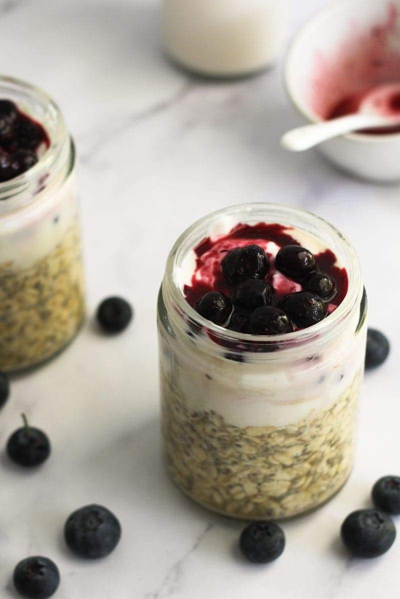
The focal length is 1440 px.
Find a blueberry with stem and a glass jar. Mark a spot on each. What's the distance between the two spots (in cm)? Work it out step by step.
Blueberry with stem: at (28, 446), depth ≈ 50.1 cm
Glass jar: at (261, 388), depth ≈ 43.7 cm
Gap in the image plane ≈ 8.2 cm
Depth gap = 50.1 - 43.7 = 6.4 cm
Straight-line distance = √(gap in the image plane² + depth gap²) = √(8.2² + 6.4²) = 10.4 cm
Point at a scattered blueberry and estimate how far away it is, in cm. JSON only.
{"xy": [92, 531], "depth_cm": 47.5}
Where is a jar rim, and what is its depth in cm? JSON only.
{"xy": [268, 213], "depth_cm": 47.3}
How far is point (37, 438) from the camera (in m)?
0.504
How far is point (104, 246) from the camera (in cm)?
58.1
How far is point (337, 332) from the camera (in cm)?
43.8
